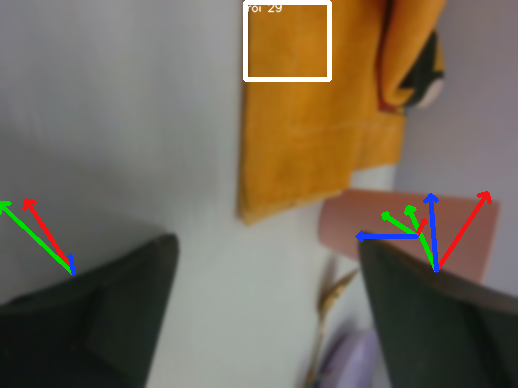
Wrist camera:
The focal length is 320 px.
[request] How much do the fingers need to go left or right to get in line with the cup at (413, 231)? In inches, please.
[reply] right by 4.1 in
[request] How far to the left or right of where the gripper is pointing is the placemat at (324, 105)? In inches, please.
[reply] right by 1.6 in
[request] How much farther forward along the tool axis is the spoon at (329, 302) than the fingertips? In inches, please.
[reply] approximately 1.7 in
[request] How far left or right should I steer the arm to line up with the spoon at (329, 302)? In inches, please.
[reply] right by 2.7 in
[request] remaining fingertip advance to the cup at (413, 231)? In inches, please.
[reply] approximately 1.6 in
